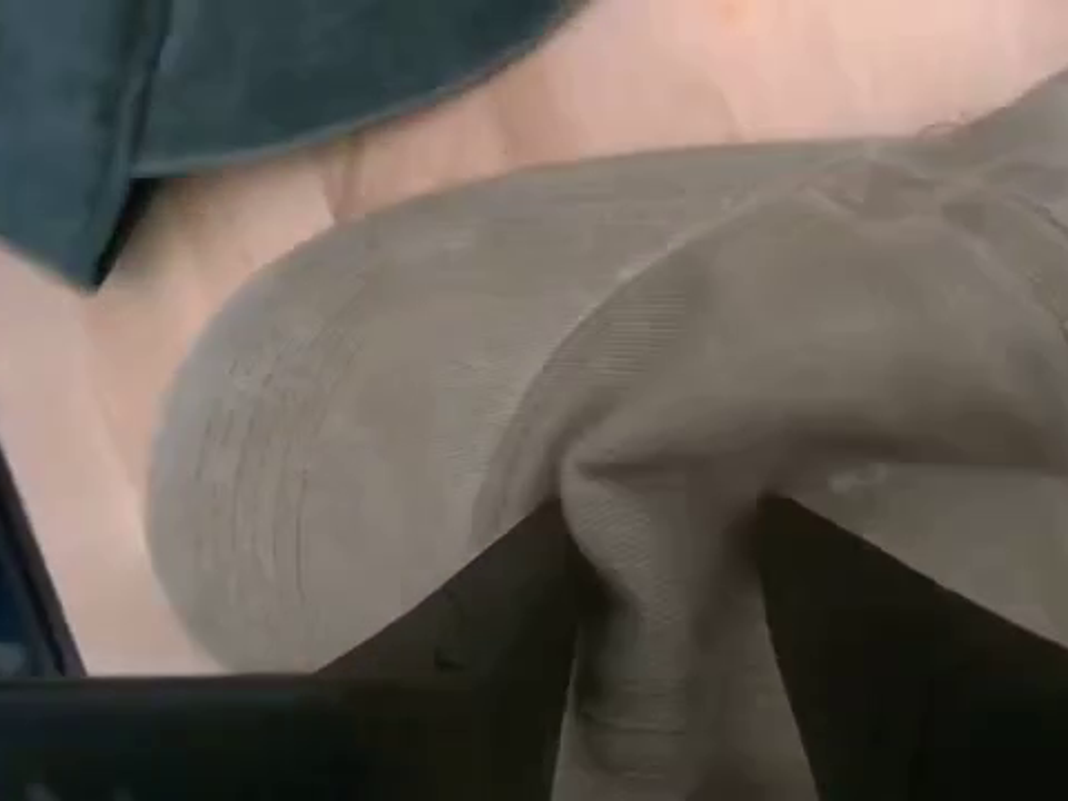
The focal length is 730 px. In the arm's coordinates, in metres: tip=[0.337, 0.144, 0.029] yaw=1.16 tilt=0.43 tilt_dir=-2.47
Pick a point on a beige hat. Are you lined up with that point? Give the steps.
Beige hat: at (568, 381)
Going straight down, the gripper lands at: (678, 527)
Offset right in the picture: about -0.021 m
Offset up in the picture: about 0.020 m
Picture right, in the arm's axes = (cos(yaw), sin(yaw)) = (cos(1.16), sin(1.16)) = (0.399, 0.917)
Picture up, in the arm's axes = (-sin(yaw), cos(yaw)) = (-0.917, 0.399)
Move = offset right * picture right + offset up * picture up = -0.021 * (0.399, 0.917) + 0.020 * (-0.917, 0.399) = (-0.027, -0.011) m
Goal = tip + move = (0.337, 0.144) + (-0.027, -0.011) = (0.310, 0.133) m
Length of the move = sqrt((-0.027)^2 + (-0.011)^2) = 0.029 m
Lined up (within 0.02 m)? 0.029 >= 0.02, so no
